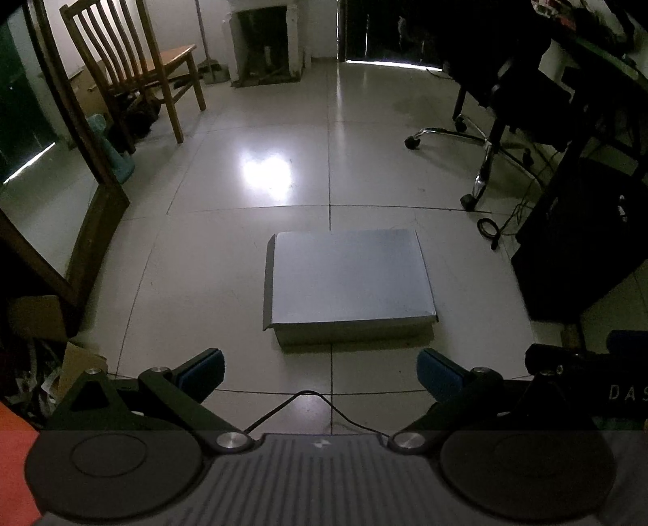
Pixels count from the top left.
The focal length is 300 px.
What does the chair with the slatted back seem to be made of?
It seems to be made of wood.
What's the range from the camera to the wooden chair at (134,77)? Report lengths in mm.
866
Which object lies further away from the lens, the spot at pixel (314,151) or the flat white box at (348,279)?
spot at pixel (314,151)
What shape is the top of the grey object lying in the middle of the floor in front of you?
roughly rectangular
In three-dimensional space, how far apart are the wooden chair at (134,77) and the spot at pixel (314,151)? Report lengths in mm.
911
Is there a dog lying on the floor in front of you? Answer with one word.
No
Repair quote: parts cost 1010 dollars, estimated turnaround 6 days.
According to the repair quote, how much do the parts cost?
1010 dollars
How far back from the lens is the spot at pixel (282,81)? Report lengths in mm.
1530
